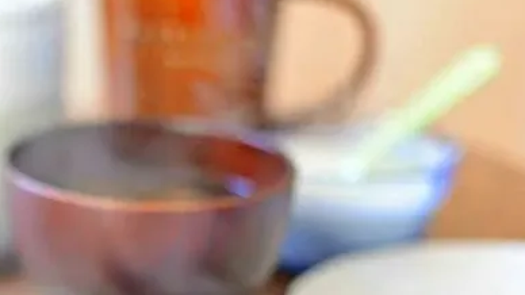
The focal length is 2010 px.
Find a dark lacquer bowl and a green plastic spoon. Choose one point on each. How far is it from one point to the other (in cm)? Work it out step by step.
Dark lacquer bowl: at (148, 221), depth ≈ 73.4 cm
Green plastic spoon: at (425, 107), depth ≈ 92.8 cm
Gap across the image ≈ 15.8 cm
Depth gap = 92.8 - 73.4 = 19.4 cm
Straight-line distance = √(gap across the image² + depth gap²) = √(15.8² + 19.4²) = 25.0 cm
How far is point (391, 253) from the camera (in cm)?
86.0
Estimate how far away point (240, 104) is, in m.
0.99
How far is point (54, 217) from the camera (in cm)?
74.5
